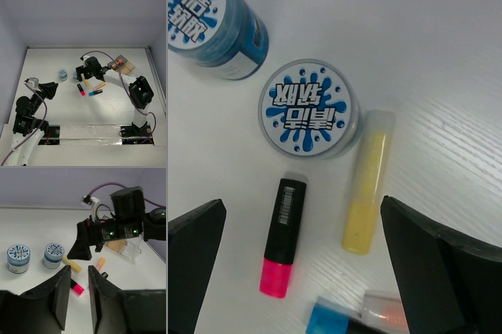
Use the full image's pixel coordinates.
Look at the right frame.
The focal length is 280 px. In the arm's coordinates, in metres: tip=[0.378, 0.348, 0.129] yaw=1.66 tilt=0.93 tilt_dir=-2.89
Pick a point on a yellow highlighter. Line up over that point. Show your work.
Yellow highlighter: at (367, 184)
Spot straight below the gripper: (329, 194)
Offset right in the image ≈ 0.033 m
Offset up in the image ≈ 0.008 m
Image right, in the arm's axes = (cos(yaw), sin(yaw)) = (cos(1.66), sin(1.66)) = (-0.089, 0.996)
Image up, in the arm's axes = (-sin(yaw), cos(yaw)) = (-0.996, -0.089)
Move = offset right × image right + offset up × image up = 0.033 × (-0.089, 0.996) + 0.008 × (-0.996, -0.089) = (-0.011, 0.032) m
New position = tip + move = (0.378, 0.348) + (-0.011, 0.032) = (0.367, 0.380) m
Distance to move = √((-0.011)² + 0.032²) = 0.034 m
Lined up before the move (within 0.02 m)? 0.034 ≥ 0.02, so no
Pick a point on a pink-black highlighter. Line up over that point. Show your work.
Pink-black highlighter: at (283, 237)
Spot straight below the gripper: (329, 194)
Offset right in the image ≈ -0.039 m
Offset up in the image ≈ -0.036 m
Image right, in the arm's axes = (cos(yaw), sin(yaw)) = (cos(1.66), sin(1.66)) = (-0.089, 0.996)
Image up, in the arm's axes = (-sin(yaw), cos(yaw)) = (-0.996, -0.089)
Move = offset right × image right + offset up × image up = -0.039 × (-0.089, 0.996) + (-0.036) × (-0.996, -0.089) = (0.039, -0.036) m
New position = tip + move = (0.378, 0.348) + (0.039, -0.036) = (0.417, 0.312) m
Distance to move = √(0.039² + (-0.036)²) = 0.053 m
Lined up before the move (within 0.02 m)? 0.053 ≥ 0.02, so no
